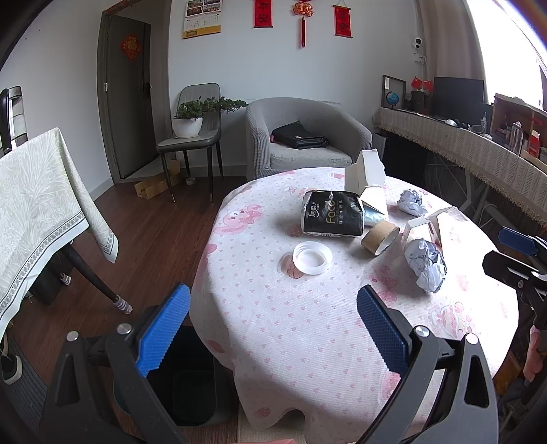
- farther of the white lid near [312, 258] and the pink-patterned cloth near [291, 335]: white lid
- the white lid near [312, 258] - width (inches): 1.6
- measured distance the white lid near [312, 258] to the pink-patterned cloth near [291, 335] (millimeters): 85
